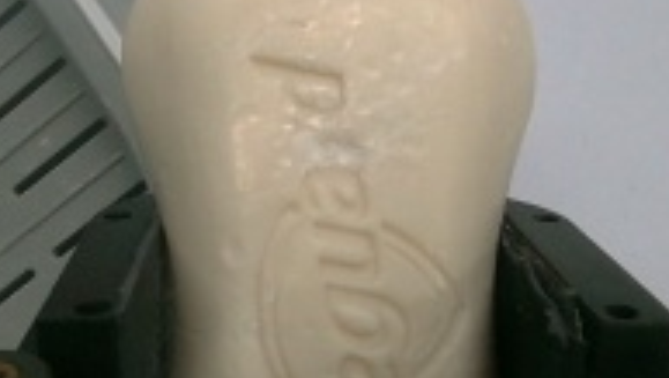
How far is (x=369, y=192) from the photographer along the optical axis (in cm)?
9.1

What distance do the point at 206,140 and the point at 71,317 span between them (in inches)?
1.11

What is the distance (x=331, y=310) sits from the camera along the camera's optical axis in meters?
0.089

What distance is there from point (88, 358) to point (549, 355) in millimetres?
50

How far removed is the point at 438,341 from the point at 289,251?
0.82 inches

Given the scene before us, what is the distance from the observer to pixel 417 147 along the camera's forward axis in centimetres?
9.3

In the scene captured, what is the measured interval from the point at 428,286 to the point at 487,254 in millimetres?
11

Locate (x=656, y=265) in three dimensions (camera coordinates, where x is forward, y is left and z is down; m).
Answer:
(0.204, -0.085, 0.021)

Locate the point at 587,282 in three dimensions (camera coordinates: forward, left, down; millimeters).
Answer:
(85, -28, 11)

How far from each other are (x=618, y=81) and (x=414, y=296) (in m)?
0.149

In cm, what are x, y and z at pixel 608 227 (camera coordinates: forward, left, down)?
(20.5, -7.2, 1.1)

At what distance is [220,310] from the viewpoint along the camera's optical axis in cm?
8.9

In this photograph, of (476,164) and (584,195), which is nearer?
(476,164)

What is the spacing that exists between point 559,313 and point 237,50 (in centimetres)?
4.8

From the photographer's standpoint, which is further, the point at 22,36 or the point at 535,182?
the point at 535,182

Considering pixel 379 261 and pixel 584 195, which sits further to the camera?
pixel 584 195

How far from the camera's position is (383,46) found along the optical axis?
3.67 inches

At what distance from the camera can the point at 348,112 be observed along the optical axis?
92mm

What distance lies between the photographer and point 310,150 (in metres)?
0.091

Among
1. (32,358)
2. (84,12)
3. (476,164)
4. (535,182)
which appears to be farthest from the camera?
(535,182)

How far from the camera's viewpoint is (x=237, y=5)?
93 millimetres

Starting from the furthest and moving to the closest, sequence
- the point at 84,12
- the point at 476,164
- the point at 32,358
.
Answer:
the point at 84,12 → the point at 476,164 → the point at 32,358

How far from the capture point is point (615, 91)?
0.706 feet
